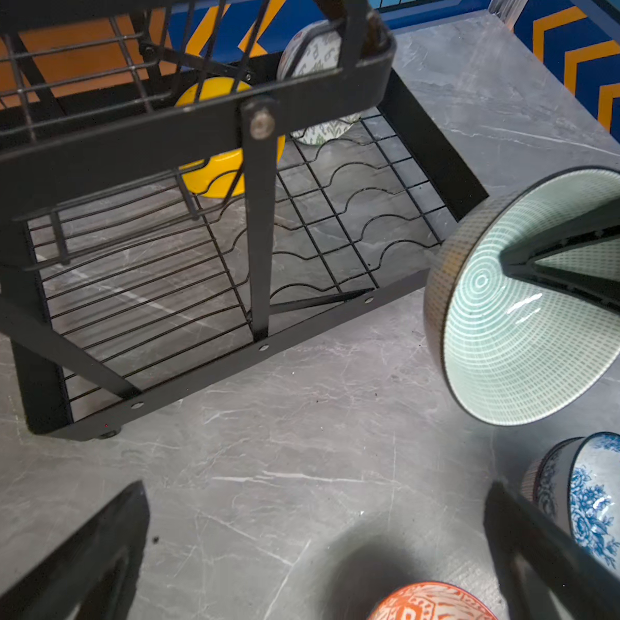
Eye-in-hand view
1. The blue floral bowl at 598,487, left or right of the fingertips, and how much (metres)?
0.232 metres to the right
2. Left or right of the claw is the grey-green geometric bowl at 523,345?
right
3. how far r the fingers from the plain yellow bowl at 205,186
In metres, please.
0.335 metres
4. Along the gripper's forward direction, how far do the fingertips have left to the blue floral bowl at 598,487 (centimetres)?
12.7 centimetres
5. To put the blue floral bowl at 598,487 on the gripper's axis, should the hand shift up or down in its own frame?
down
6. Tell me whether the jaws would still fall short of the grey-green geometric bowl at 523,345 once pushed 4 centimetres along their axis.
yes
